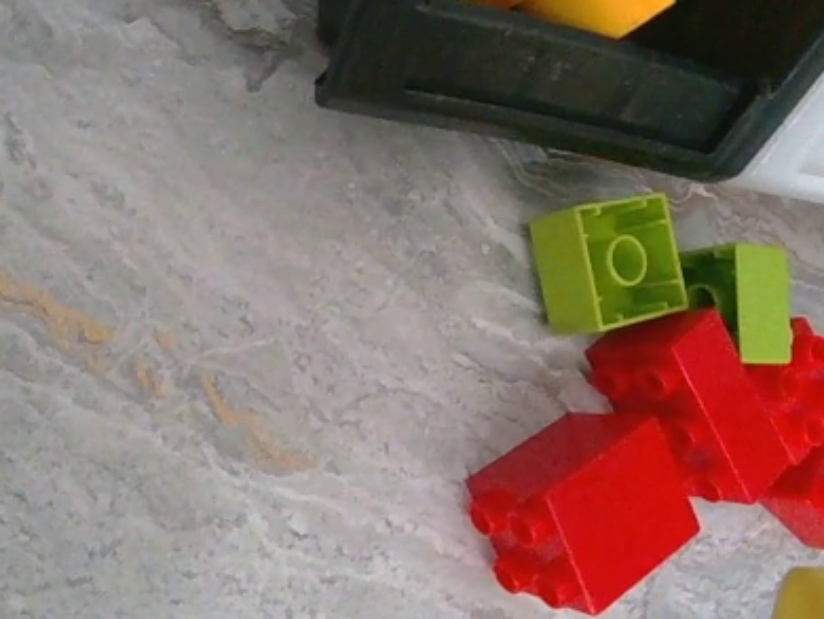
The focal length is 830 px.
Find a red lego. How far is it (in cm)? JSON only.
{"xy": [584, 508], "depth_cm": 18.6}
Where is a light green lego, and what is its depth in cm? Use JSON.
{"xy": [609, 265], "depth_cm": 20.9}
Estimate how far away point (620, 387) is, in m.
0.219
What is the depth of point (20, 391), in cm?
16.7
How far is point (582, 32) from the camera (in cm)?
18.3
